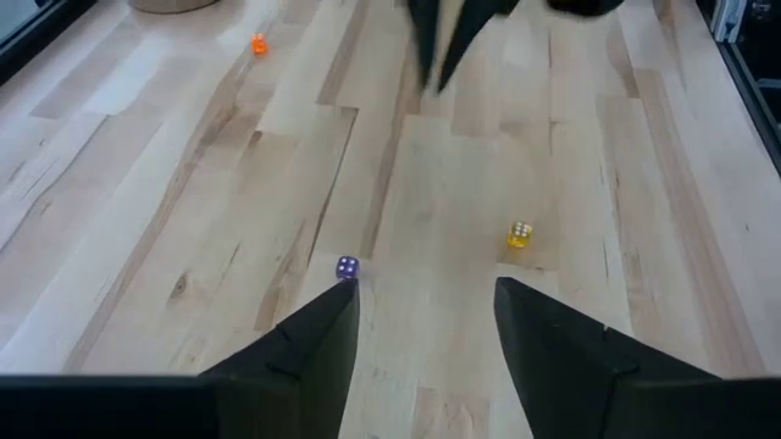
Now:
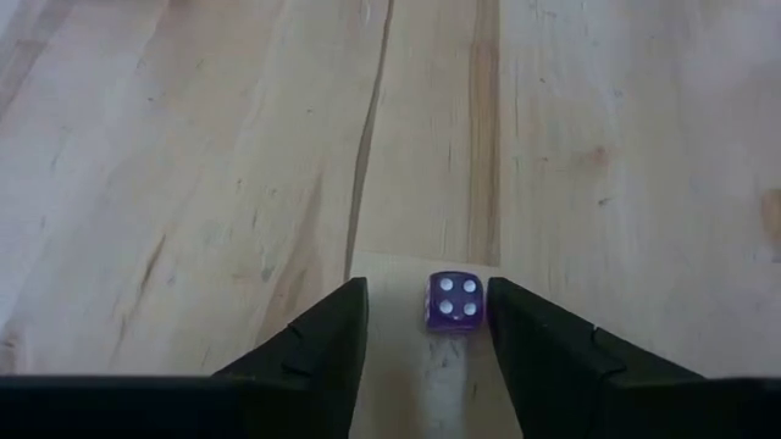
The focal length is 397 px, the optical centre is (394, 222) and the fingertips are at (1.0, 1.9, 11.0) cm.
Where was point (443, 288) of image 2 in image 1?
[342, 261]
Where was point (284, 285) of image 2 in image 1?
[284, 264]
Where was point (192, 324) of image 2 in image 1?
[248, 275]
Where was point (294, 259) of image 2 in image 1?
[289, 254]
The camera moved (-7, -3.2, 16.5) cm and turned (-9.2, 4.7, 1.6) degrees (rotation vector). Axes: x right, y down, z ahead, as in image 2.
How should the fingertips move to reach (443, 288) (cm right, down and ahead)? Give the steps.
Match in image 1: (342, 261)
Lens distortion: small
Corrected for the turn = (342, 261) rotated by (9.2, -4.7, -1.6) degrees = (309, 199)
Shift in x = 309 - 443 = -134 px
Pixels from centre = 309 - 394 = -85 px
Depth = (focal length × move right - pixels from centre × move ahead) / shift = (397 × (-7) - (-85) × 16.5) / (-134) = (-2779 - (-1402.5)) / (-134) = -1376.5 / (-134) = 10.3 cm
Right of the camera = (x - centre x) × depth / focal length = (443 - 394) × 10.3 / 397 = 1.3 cm
Down from the camera = (y - centre y) × depth / focal length = (288 - 222) × 10.3 / 397 = 1.7 cm
Offset = (right, down, depth) - fingertips = (1.3, 1.7, 10.3) - (1.0, 1.9, 11.0) = (0.3, -0.2, -0.7) cm
Between the fingers? yes
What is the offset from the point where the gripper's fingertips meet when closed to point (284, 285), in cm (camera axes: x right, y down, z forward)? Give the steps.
Match in image 1: (284, 264)
Lens distortion: small
Corrected for the turn = (284, 264) rotated by (9.2, -4.7, -1.6) degrees = (249, 204)
Shift in y = 204 - 285 = -81 px
Pixels from centre = 204 - 222 = -18 px
Depth = (focal length × move down - pixels from centre × move ahead) / shift = (397 × (-3.2) - (-18) × 16.5) / (-81) = (-1270.4 - (-297)) / (-81) = -973.4 / (-81) = 12.0 cm
Right of the camera = (x - centre x) × depth / focal length = (284 - 394) × 12.0 / 397 = -3.3 cm
Down from the camera = (y - centre y) × depth / focal length = (285 - 222) × 12.0 / 397 = 1.9 cm
Offset = (right, down, depth) - fingertips = (-3.3, 1.9, 12.0) - (1.0, 1.9, 11.0) = (-4.3, 0.0, 1.0) cm
Between the fingers? maybe
